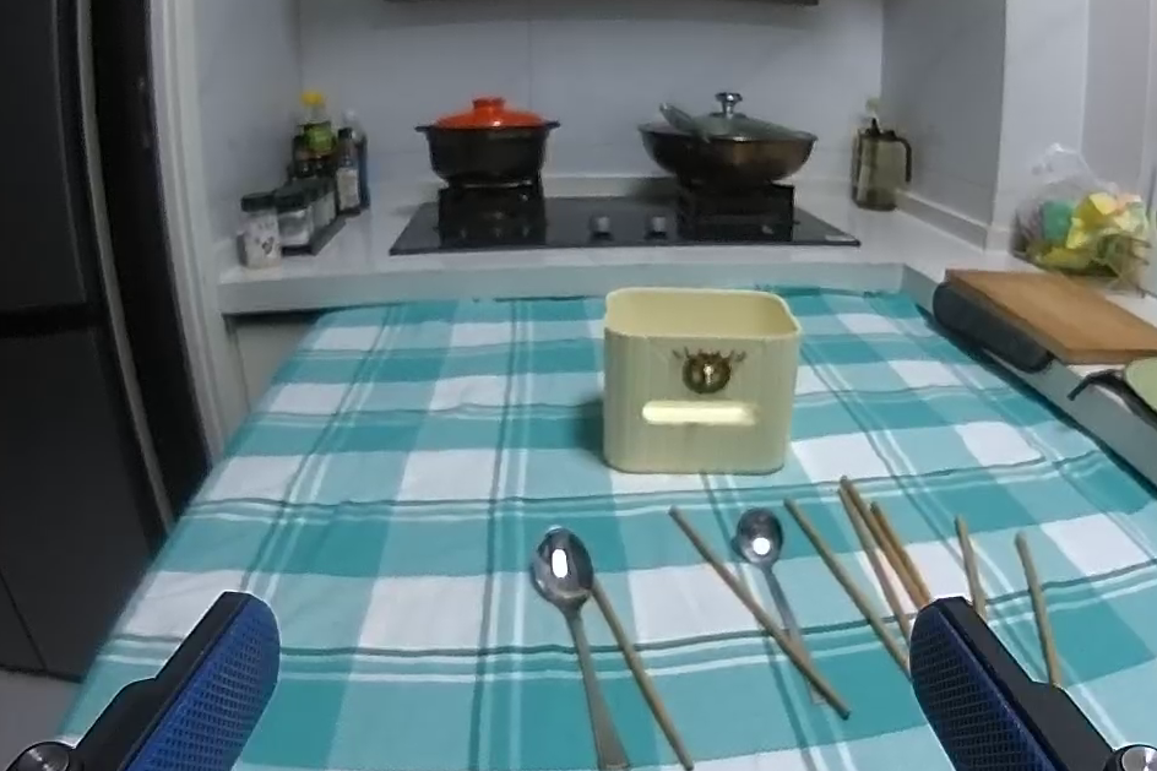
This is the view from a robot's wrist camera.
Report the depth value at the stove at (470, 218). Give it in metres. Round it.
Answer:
1.22 m
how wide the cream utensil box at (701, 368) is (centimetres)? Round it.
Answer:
15 cm
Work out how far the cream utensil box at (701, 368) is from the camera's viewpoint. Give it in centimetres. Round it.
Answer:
59 cm
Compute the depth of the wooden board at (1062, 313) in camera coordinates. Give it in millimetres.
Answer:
793 mm
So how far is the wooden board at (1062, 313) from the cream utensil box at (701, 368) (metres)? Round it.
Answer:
0.53 m
